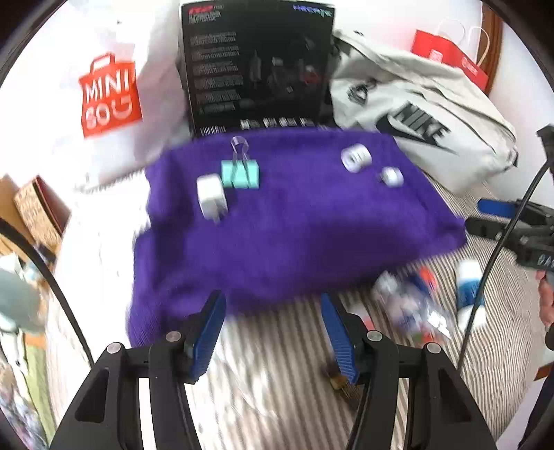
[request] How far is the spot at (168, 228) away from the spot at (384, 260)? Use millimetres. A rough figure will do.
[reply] Around 189 millimeters.
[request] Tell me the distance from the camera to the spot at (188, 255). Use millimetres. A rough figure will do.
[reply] Around 185 millimeters.
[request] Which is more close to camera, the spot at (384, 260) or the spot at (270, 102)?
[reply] The spot at (384, 260).
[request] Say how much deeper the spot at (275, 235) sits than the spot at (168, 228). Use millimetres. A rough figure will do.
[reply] Around 29 millimeters.
